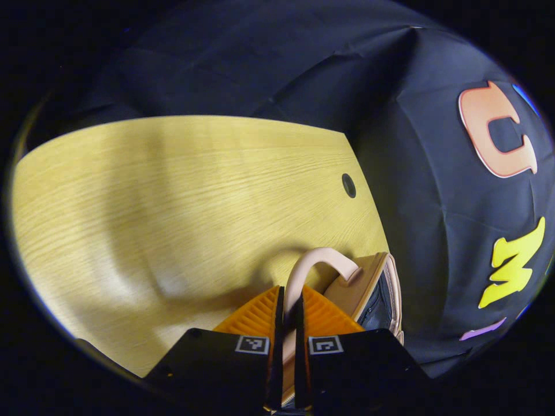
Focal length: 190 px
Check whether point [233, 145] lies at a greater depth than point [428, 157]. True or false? false
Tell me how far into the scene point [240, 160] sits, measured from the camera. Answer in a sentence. It's roughly 16.1 centimeters from the lens.
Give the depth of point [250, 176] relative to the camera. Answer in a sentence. I'd estimate 16.5 centimeters.
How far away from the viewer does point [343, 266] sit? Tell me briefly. Roughly 16.5 centimeters from the viewpoint.
